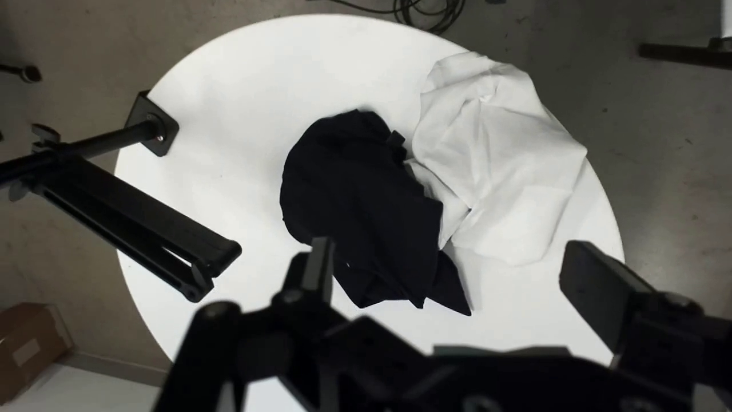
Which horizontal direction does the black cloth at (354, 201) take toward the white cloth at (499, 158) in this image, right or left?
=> right
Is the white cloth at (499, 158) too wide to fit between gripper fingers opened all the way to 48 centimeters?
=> no
